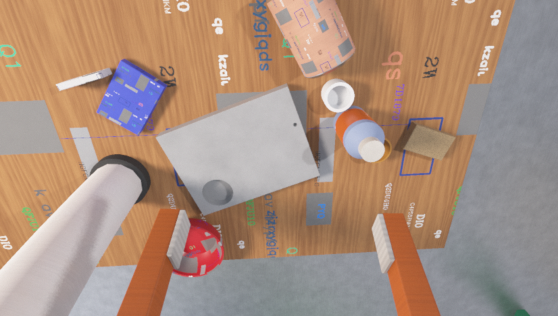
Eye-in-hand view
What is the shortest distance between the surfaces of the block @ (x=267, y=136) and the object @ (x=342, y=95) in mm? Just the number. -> 42
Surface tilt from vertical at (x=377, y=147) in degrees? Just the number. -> 90
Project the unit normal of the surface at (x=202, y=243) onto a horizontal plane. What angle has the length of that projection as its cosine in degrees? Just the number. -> 90
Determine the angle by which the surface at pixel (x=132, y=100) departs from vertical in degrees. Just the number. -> 90
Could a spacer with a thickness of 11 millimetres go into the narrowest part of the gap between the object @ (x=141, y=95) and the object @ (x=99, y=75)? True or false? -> false
